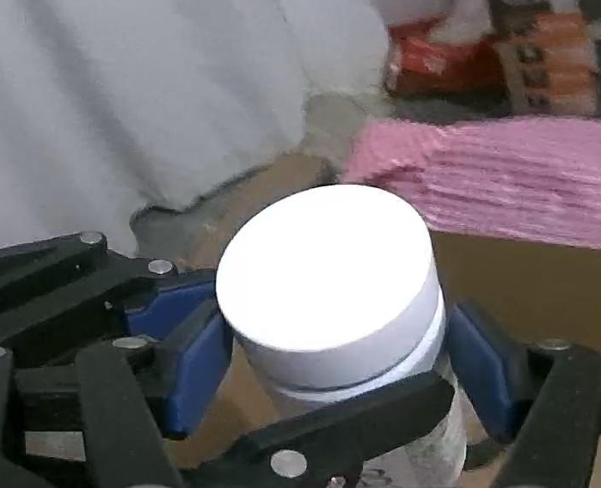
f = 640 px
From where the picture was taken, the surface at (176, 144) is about 1.38 meters away.
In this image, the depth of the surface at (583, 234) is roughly 0.46 meters.
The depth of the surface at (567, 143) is 0.50 meters.
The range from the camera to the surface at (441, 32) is 1.41 meters.
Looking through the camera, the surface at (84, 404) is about 0.08 meters away.
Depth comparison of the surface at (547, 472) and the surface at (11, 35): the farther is the surface at (11, 35).
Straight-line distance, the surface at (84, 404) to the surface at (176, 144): 1.35 meters.
